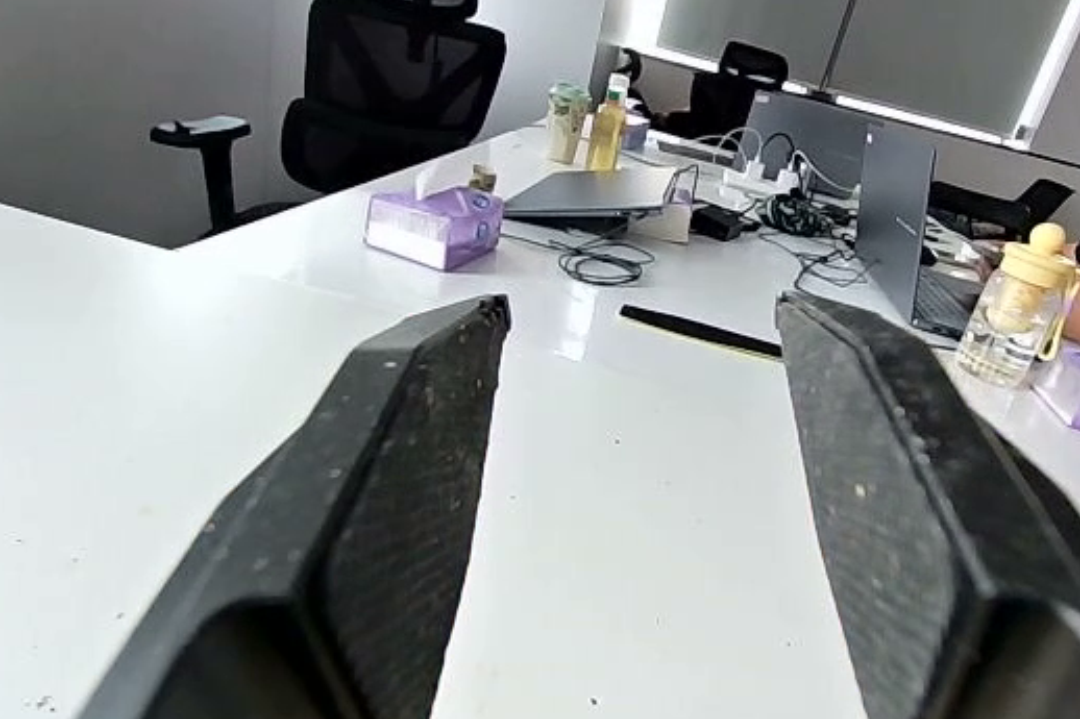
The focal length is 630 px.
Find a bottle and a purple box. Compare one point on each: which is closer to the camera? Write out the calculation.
Bottle: at (1014, 328), depth ≈ 71.0 cm
Purple box: at (440, 230), depth ≈ 62.9 cm
Compare the depths: 62.9 < 71.0
Closer to the camera: purple box
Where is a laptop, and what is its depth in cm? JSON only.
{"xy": [885, 188], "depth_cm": 96.7}
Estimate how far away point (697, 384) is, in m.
0.555
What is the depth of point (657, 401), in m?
0.510
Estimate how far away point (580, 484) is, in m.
0.398
